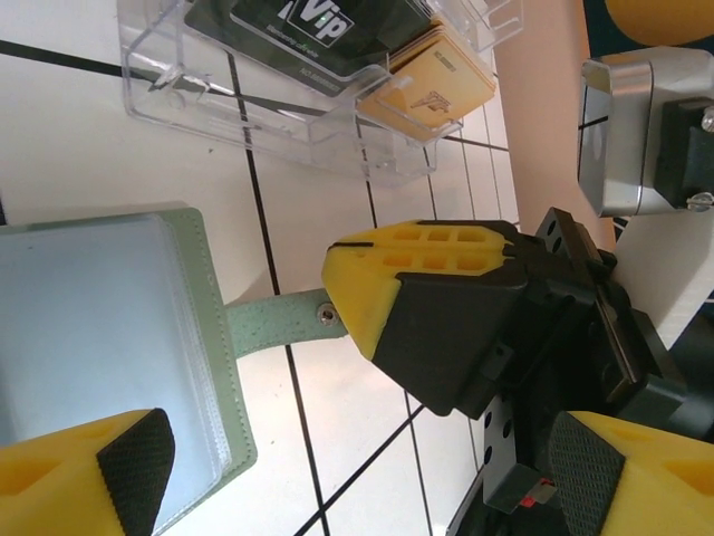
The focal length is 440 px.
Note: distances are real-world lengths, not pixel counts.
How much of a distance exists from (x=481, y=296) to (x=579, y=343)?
0.118 feet

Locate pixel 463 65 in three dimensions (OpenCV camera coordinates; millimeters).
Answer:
(56, -106, 226)

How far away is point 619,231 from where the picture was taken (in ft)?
1.92

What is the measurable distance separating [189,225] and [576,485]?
14.5 centimetres

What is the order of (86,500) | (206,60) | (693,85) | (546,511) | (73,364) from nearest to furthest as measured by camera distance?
(86,500) → (693,85) → (73,364) → (206,60) → (546,511)

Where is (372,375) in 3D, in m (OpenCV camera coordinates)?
(0.010, 0.062, 0.263)

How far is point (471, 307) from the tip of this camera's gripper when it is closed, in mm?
59

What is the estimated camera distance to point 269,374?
0.19 m

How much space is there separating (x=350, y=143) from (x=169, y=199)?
13.1cm

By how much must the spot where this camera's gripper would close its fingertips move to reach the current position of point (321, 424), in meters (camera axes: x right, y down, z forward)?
(-0.018, 0.043, 0.127)

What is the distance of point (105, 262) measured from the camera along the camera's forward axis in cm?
13.4

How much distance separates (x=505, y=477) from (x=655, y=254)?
80 mm

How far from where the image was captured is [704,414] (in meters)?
0.13

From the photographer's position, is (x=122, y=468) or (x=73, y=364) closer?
(x=122, y=468)

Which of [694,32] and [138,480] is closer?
[138,480]

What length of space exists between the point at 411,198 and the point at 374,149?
60 mm

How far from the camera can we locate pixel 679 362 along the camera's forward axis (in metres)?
0.13

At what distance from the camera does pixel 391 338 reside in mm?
148

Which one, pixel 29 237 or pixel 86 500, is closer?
pixel 86 500

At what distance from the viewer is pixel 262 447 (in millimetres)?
187

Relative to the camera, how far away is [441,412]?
6.20 inches

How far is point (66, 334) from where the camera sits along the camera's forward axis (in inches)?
4.80

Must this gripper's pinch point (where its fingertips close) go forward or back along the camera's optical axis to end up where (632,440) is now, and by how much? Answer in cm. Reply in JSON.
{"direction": "back", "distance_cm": 1.8}

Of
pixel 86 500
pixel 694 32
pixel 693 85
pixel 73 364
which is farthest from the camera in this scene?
pixel 694 32

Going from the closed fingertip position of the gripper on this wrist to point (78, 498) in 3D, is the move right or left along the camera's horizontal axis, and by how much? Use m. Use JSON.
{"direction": "left", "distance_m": 0.043}

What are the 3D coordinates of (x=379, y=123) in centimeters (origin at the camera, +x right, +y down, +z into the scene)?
(1.4, -8.3, 25.0)
